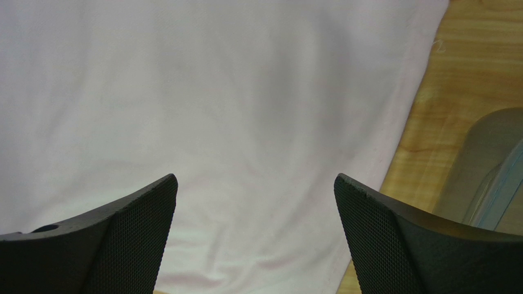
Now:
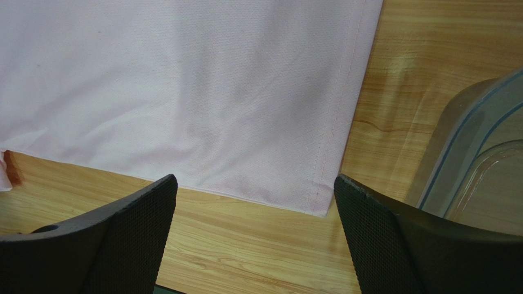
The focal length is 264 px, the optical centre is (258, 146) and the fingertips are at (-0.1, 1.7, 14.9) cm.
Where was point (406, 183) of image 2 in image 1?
[429, 195]
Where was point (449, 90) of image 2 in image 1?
[467, 116]
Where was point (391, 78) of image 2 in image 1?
[418, 106]
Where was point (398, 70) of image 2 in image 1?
[424, 100]
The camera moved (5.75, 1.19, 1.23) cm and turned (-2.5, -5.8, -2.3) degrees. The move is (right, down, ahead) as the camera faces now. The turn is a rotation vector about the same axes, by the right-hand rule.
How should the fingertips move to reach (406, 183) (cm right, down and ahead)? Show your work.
In image 1: (429, 195)
Lens distortion: small
Without the rotation = (429, 195) rotated by (2.5, 5.8, 2.3) degrees = (466, 194)
Disparity in x = 466 - 406 = 60 px
Pixels from centre = 466 - 258 = 208 px
Depth = (focal length * move right - pixels from centre * move ahead) / disparity = (264 * 5.75 - 208 * 1.23) / 60 = (1518 - 255.84) / 60 = 1262.16 / 60 = 21.0 cm
Right of the camera = (x - centre x) * depth / focal length = (406 - 258) * 21.0 / 264 = 11.8 cm
Down from the camera = (y - centre y) * depth / focal length = (183 - 146) * 21.0 / 264 = 2.9 cm
From the fingertips = (right, down, depth) - fingertips = (11.8, 2.9, 21.0) - (-0.1, 1.7, 14.9) = (11.9, 1.2, 6.1) cm
If I closed now, would that point be between the fingertips? no
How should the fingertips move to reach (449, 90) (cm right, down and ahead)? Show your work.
In image 1: (467, 116)
Lens distortion: small
Without the rotation = (467, 116) rotated by (2.5, 5.8, 2.3) degrees = (517, 111)
Disparity in x = 517 - 449 = 68 px
Pixels from centre = 517 - 258 = 259 px
Depth = (focal length * move right - pixels from centre * move ahead) / disparity = (264 * 5.75 - 259 * 1.23) / 68 = (1518 - 318.57) / 68 = 1199.43 / 68 = 17.6 cm
Right of the camera ≈ 12.9 cm
Down from the camera ≈ -3.7 cm
From the fingertips = (right, down, depth) - fingertips = (12.9, -3.7, 17.6) - (-0.1, 1.7, 14.9) = (13.0, -5.4, 2.7) cm
If I closed now, would that point be between the fingertips? no
